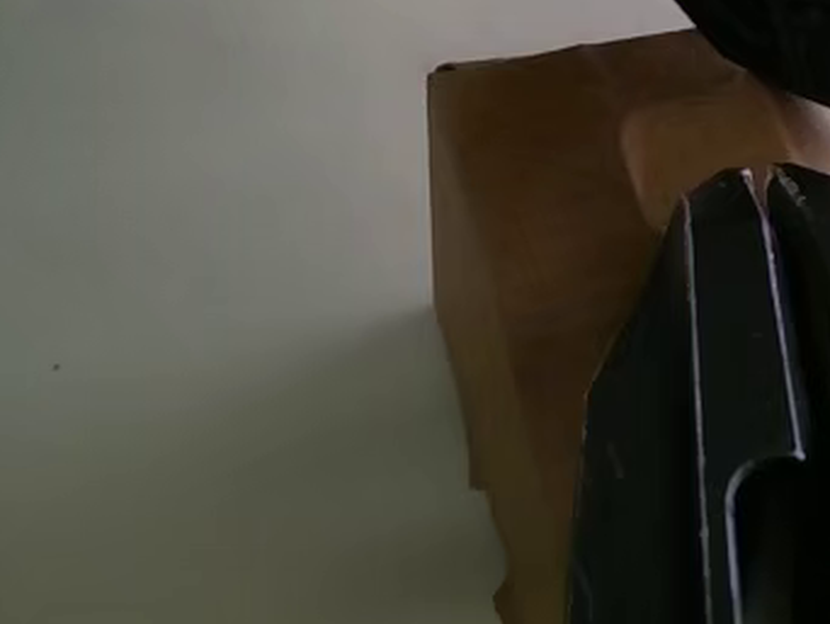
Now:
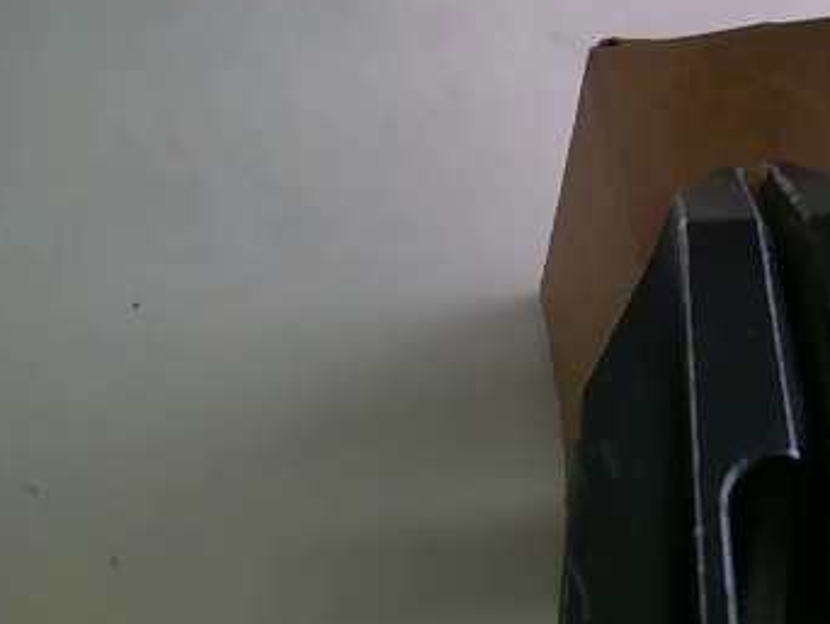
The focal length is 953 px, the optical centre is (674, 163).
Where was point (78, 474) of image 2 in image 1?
[10, 533]
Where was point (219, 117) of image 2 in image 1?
[112, 194]
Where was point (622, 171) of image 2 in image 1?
[451, 196]
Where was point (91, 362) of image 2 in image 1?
[12, 432]
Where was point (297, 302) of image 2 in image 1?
[201, 352]
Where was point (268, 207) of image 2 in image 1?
[166, 270]
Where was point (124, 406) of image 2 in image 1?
[48, 467]
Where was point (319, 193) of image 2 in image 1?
[213, 250]
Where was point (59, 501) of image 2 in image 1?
out of view
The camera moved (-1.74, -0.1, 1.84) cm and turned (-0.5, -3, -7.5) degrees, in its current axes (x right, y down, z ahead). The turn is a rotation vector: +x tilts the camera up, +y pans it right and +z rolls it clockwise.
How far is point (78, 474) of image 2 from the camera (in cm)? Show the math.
Same point in image 1: (10, 533)
Lens distortion: too large to triangulate
Depth ≈ 12.7 cm
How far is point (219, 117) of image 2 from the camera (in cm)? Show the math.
Same point in image 1: (112, 194)
Lens distortion: too large to triangulate
Depth ≈ 16.8 cm
